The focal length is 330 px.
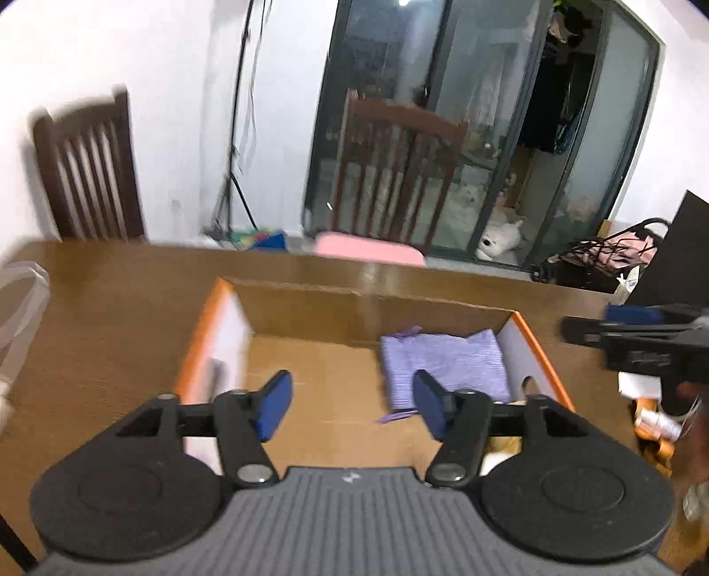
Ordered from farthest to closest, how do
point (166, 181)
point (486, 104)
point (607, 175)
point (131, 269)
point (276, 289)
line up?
point (607, 175) → point (486, 104) → point (166, 181) → point (131, 269) → point (276, 289)

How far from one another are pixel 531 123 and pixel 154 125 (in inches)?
103.66

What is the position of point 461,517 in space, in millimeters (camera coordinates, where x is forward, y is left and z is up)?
(46, -19, -39)

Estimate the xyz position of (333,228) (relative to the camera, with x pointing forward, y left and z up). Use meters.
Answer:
(1.135, 0.066, 0.234)

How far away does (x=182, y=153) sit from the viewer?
1.266m

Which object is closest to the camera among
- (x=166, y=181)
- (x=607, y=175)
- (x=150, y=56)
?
(x=150, y=56)

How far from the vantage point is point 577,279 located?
179.2 cm

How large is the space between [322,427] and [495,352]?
0.205 m

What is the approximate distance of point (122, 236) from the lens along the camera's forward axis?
0.748 m

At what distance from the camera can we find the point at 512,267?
89.50 inches

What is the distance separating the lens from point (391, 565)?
3.7cm

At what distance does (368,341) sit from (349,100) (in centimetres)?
83.8

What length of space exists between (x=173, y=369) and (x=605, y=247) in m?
2.239

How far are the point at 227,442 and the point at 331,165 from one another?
73.84 inches

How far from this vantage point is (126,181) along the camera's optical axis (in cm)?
71.4

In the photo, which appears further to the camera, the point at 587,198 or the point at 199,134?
the point at 587,198

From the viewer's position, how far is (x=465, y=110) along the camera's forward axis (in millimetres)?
1628

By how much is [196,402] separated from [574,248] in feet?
7.773

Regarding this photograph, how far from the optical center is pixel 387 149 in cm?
105.8

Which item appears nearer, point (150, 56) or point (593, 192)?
point (150, 56)

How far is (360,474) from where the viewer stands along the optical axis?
6.0 centimetres

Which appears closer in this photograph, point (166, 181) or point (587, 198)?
point (166, 181)

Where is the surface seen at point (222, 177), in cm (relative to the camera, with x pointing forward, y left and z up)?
(160.3, 69.8, 63.8)
